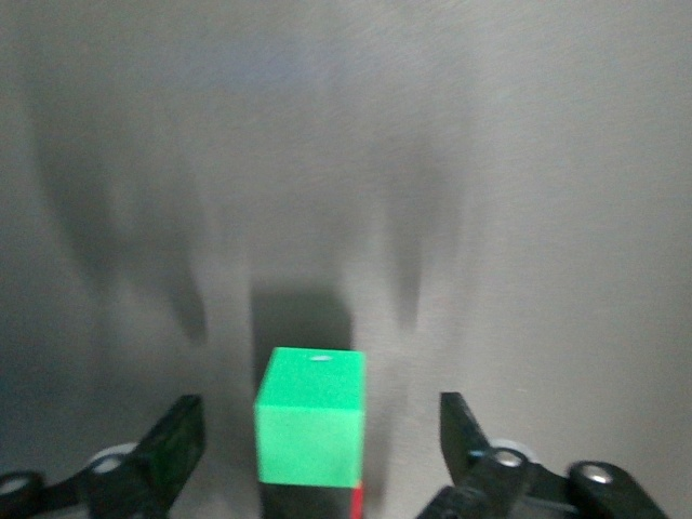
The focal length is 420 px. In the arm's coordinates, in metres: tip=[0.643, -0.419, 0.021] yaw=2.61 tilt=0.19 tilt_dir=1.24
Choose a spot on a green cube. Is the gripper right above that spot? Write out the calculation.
Green cube: pixel (310, 413)
Going straight down, the gripper lands at: (323, 422)
Gap right in the image ≈ -0.003 m
Gap up in the image ≈ 0.019 m
Image right, in the arm's axes = (cos(yaw), sin(yaw)) = (cos(2.61), sin(2.61)) = (-0.862, 0.507)
Image up, in the arm's axes = (-sin(yaw), cos(yaw)) = (-0.507, -0.862)
Move = gap right × image right + gap up × image up = -0.003 × (-0.862, 0.507) + 0.019 × (-0.507, -0.862) = (-0.007, -0.018) m
Goal = tip + move = (0.643, -0.419) + (-0.007, -0.018) = (0.636, -0.437) m
Length of the move = √((-0.007)² + (-0.018)²) = 0.019 m
Lined up (within 0.02 m)? 0.019 < 0.02, so yes
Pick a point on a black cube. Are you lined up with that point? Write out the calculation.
Black cube: pixel (308, 503)
Going straight down, the gripper lands at: (323, 422)
Gap right in the image ≈ -0.010 m
Gap up in the image ≈ -0.067 m
Image right, in the arm's axes = (cos(yaw), sin(yaw)) = (cos(2.61), sin(2.61)) = (-0.862, 0.507)
Image up, in the arm's axes = (-sin(yaw), cos(yaw)) = (-0.507, -0.862)
Move = gap right × image right + gap up × image up = -0.010 × (-0.862, 0.507) + (-0.067) × (-0.507, -0.862) = (0.043, 0.053) m
Goal = tip + move = (0.643, -0.419) + (0.043, 0.053) = (0.686, -0.366) m
Length of the move = √(0.043² + 0.053²) = 0.068 m
Lined up (within 0.02 m)? 0.068 ≥ 0.02, so no
